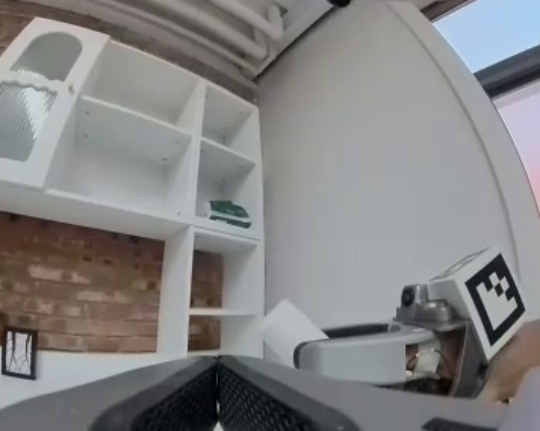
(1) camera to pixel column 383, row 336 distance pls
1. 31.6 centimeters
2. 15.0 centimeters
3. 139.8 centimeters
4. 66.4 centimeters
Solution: 2
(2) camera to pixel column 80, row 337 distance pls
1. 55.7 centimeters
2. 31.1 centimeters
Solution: 1
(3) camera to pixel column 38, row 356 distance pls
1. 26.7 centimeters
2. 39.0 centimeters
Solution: 2
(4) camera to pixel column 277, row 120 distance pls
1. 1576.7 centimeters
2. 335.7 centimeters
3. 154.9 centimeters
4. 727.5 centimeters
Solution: 3
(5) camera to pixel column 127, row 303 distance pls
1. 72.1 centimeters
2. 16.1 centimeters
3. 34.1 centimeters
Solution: 1
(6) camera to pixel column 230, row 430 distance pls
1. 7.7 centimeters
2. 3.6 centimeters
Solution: 1
